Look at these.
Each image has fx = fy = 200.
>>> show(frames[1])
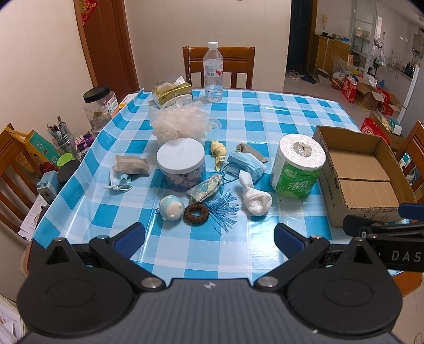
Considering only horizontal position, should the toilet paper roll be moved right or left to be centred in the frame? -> left
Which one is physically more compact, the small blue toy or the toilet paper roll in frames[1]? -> the small blue toy
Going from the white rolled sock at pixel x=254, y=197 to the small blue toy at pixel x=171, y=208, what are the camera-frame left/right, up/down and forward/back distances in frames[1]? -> 14.8 cm left, 1.6 cm down and 2.0 cm back
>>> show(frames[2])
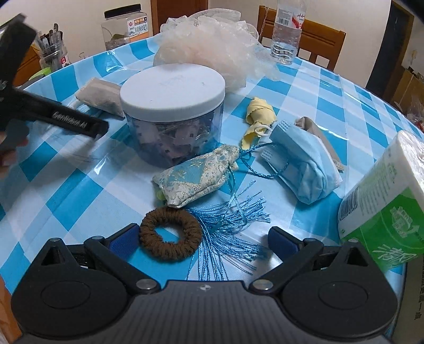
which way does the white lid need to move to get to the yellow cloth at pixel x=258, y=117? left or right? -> right
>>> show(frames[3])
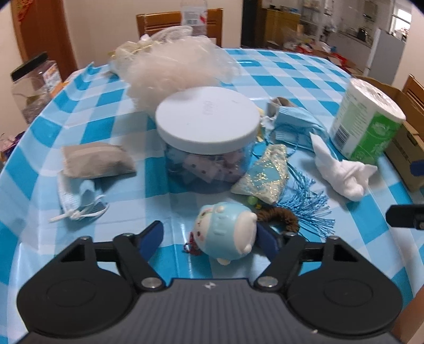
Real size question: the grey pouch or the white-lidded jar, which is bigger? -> the white-lidded jar
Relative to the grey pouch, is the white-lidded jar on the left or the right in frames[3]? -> right
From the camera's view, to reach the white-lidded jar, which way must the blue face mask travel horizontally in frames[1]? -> left
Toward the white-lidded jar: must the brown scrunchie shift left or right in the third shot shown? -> left
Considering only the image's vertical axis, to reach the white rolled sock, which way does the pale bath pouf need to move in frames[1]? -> down
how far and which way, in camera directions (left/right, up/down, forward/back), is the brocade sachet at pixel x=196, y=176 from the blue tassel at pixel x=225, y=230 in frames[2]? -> 2.3 cm left, 4.3 cm up and 0.0 cm back
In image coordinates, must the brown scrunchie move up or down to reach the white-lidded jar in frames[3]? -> up
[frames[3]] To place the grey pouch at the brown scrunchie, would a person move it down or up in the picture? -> down
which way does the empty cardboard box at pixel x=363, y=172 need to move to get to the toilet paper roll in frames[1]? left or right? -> left
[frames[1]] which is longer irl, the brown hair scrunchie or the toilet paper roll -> the toilet paper roll
